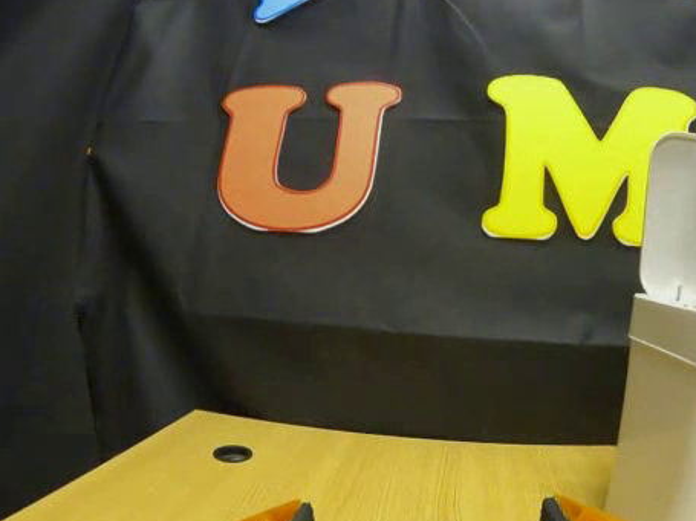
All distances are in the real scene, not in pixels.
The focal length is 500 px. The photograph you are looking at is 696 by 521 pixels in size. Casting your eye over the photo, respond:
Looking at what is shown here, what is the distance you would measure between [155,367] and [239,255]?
253mm

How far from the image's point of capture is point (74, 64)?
0.71 m

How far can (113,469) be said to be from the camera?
1.450ft

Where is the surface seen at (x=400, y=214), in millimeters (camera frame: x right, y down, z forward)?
(69, -72, 662)

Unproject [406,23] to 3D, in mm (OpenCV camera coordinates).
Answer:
(75, -435, 701)

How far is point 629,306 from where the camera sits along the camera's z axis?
0.57 meters

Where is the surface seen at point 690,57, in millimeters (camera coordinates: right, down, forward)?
(517, -394, 577)

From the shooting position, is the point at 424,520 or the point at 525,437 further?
the point at 525,437

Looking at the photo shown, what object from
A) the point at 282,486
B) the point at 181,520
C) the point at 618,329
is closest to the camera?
the point at 181,520

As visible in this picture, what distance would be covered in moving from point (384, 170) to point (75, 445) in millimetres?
729

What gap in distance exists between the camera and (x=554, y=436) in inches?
22.79

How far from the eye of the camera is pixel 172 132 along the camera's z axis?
75.1cm

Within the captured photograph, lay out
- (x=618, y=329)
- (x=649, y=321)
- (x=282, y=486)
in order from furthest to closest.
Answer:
(x=618, y=329)
(x=282, y=486)
(x=649, y=321)

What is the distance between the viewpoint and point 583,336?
578 mm

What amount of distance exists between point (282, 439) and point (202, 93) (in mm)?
619

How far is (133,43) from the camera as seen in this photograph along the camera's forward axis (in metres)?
0.79

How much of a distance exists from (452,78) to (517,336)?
434 mm

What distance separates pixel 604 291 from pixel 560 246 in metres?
0.09

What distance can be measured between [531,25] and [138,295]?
782mm

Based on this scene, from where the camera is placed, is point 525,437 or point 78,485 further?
point 525,437

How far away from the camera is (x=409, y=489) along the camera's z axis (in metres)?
0.46

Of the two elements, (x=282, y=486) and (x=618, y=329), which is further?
(x=618, y=329)

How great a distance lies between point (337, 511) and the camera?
40.5 cm
